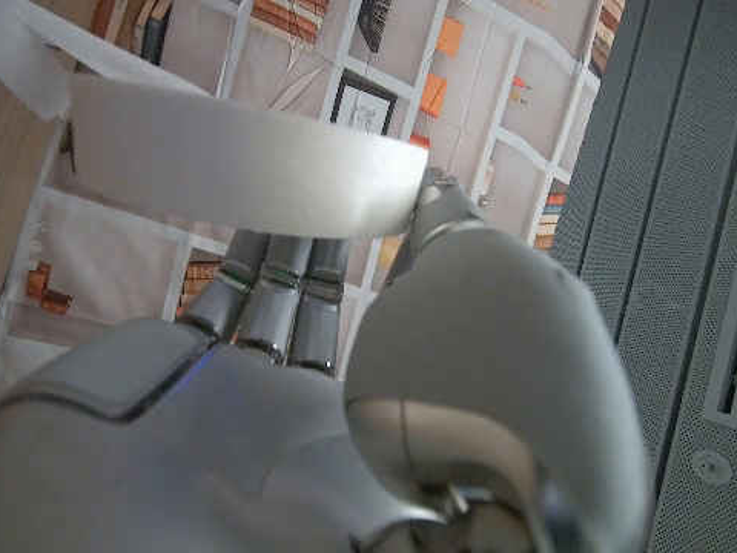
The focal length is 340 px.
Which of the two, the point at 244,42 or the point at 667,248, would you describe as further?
the point at 667,248

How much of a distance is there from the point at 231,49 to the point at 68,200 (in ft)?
1.008

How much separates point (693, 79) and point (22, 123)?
1.889 meters

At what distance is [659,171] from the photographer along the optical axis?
1346 millimetres

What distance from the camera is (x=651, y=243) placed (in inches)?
50.45

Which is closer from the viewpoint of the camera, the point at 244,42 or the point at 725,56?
the point at 244,42

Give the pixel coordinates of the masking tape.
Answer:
(240, 154)

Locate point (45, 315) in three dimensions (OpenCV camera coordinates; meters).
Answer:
(-0.450, 0.050, 0.424)

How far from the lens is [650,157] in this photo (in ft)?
4.565

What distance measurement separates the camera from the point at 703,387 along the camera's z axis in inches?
40.78

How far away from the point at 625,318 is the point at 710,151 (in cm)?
54.2

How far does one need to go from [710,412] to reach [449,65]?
3.580ft

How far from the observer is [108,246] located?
44.9 centimetres

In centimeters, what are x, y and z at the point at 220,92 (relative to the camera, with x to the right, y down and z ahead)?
(-22.3, -25.3, 49.5)

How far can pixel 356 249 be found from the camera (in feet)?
1.916

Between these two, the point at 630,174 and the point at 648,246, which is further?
the point at 630,174

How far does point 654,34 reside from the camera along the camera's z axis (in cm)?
155.2

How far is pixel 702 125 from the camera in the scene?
127.5cm
